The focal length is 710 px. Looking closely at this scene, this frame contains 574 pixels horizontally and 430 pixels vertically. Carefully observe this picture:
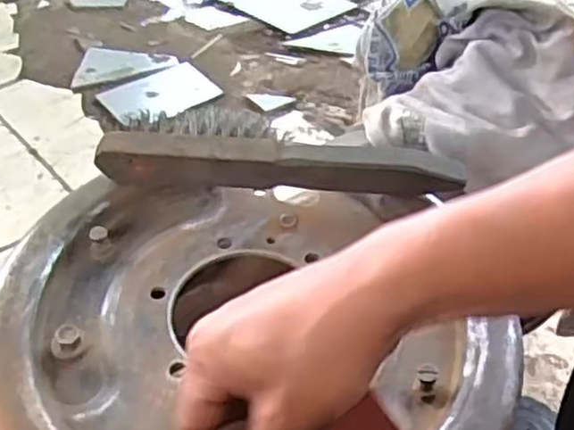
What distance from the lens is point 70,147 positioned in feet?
3.545

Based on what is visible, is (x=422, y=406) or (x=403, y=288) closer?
(x=403, y=288)

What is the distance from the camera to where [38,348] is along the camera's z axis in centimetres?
39.0

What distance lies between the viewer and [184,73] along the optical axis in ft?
4.027

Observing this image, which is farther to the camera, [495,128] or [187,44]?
[187,44]

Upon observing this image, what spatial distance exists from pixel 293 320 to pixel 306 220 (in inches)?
7.31

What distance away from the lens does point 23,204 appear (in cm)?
98.4

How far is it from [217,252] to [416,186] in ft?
0.448

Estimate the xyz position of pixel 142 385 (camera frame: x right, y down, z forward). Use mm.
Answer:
(-78, 92, 381)

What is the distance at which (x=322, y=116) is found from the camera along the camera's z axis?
116.8cm

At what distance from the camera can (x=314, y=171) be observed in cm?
46.1

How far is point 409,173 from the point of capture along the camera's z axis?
459mm

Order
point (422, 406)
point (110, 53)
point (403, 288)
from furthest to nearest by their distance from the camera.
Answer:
point (110, 53)
point (422, 406)
point (403, 288)

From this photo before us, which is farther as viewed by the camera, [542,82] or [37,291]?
[542,82]

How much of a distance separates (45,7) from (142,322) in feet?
3.773

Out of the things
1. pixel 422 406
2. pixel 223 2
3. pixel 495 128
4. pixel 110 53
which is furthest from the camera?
pixel 223 2

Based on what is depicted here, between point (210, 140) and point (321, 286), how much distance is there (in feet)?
0.620

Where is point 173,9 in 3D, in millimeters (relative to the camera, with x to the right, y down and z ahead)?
(-229, -415, 1425)

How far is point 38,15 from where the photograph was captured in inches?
53.41

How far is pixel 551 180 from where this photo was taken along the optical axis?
28.5cm

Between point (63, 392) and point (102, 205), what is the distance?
13.1cm

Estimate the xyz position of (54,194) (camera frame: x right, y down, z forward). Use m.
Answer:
(-0.334, -0.030, 1.005)

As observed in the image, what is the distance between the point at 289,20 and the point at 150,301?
1069 millimetres
